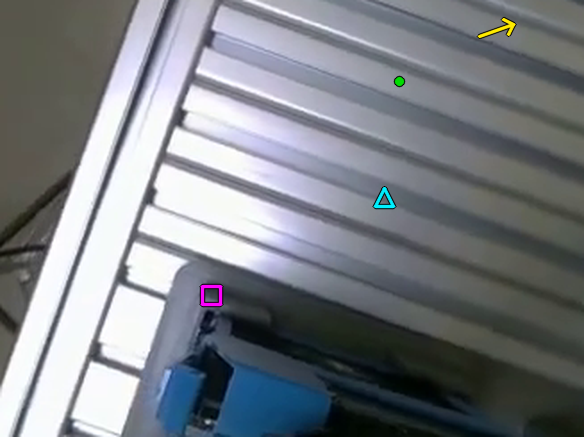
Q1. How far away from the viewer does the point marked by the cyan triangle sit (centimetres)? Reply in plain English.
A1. The camera is 34.0 centimetres from the point marked by the cyan triangle.

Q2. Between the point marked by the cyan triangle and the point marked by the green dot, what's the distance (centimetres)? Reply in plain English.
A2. Roughly 5.5 centimetres.

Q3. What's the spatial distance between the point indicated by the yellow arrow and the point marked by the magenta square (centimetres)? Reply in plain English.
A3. That's roughly 19.2 centimetres.

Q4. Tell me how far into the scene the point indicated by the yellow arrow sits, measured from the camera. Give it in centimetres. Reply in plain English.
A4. About 34.7 centimetres.

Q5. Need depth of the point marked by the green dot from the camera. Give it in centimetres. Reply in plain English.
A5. Around 34.3 centimetres.

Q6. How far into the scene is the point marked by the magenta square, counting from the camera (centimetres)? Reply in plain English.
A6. 32.4 centimetres or so.

